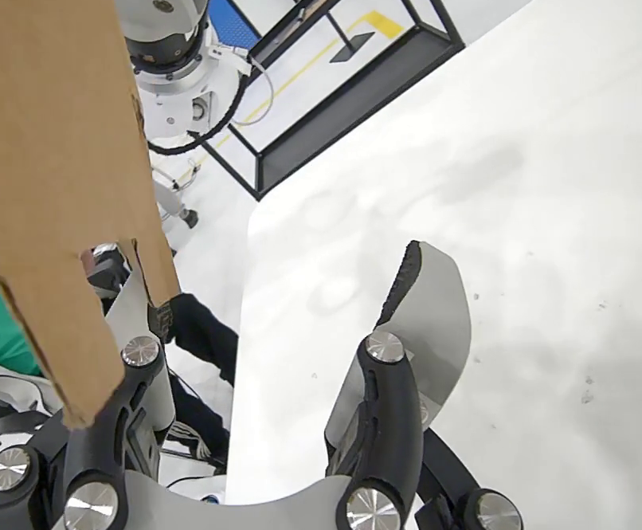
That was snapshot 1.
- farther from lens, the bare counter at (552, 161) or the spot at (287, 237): The spot at (287, 237).
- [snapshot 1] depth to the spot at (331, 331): 321 millimetres.
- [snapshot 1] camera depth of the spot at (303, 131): 1259 millimetres.
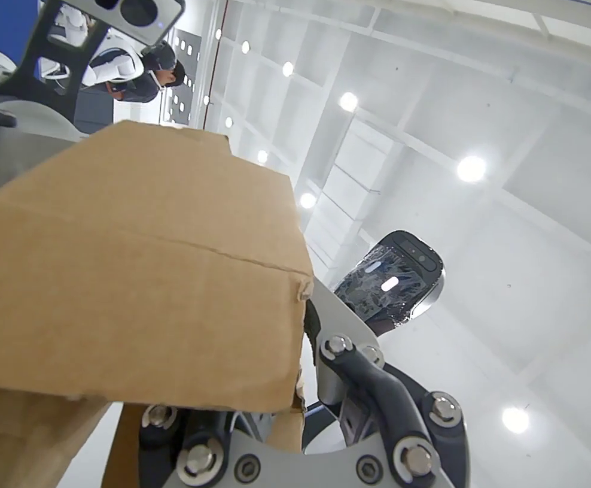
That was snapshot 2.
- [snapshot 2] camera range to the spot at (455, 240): 4646 millimetres.
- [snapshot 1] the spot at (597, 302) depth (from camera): 223 millimetres.
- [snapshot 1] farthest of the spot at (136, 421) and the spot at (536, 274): The spot at (536, 274).
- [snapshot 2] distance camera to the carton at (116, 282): 62 millimetres.
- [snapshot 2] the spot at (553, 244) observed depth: 3609 millimetres.
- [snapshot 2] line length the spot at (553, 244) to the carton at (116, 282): 5003 millimetres.
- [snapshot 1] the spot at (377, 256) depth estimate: 341 millimetres.
